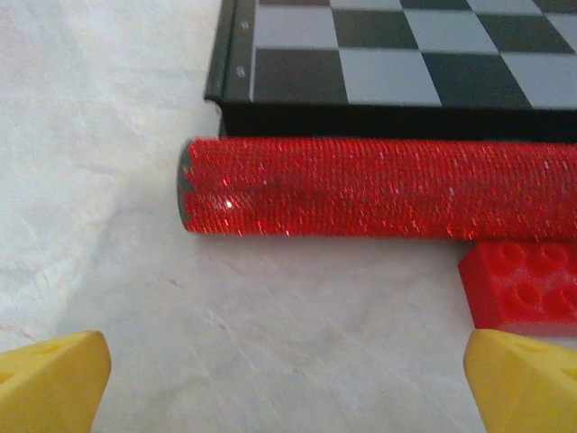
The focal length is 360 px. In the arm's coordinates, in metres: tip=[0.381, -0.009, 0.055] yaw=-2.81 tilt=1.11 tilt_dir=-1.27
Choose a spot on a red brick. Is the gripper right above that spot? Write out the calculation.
Red brick: pixel (523, 287)
Where the gripper would land: (279, 384)
Offset right in the image ≈ 0.084 m
Offset up in the image ≈ 0.027 m
Image right, in the arm's axes = (cos(yaw), sin(yaw)) = (cos(-2.81), sin(-2.81)) = (-0.946, -0.326)
Image up, in the arm's axes = (-sin(yaw), cos(yaw)) = (0.326, -0.946)
Move = offset right · image right + offset up · image up = 0.084 · (-0.946, -0.326) + 0.027 · (0.326, -0.946) = (-0.071, -0.053) m
Target = tip + move = (0.381, -0.009) + (-0.071, -0.053) = (0.310, -0.062) m
Distance to move = √((-0.071)² + (-0.053)²) = 0.089 m
Lined up (within 0.02 m)? 0.089 ≥ 0.02, so no
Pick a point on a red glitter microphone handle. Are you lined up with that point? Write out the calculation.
Red glitter microphone handle: pixel (379, 188)
Where the gripper would land: (279, 384)
Offset right in the image ≈ 0.034 m
Offset up in the image ≈ 0.058 m
Image right, in the arm's axes = (cos(yaw), sin(yaw)) = (cos(-2.81), sin(-2.81)) = (-0.946, -0.326)
Image up, in the arm's axes = (-sin(yaw), cos(yaw)) = (0.326, -0.946)
Move = offset right · image right + offset up · image up = 0.034 · (-0.946, -0.326) + 0.058 · (0.326, -0.946) = (-0.013, -0.066) m
Target = tip + move = (0.381, -0.009) + (-0.013, -0.066) = (0.368, -0.075) m
Distance to move = √((-0.013)² + (-0.066)²) = 0.067 m
Lined up (within 0.02 m)? 0.067 ≥ 0.02, so no
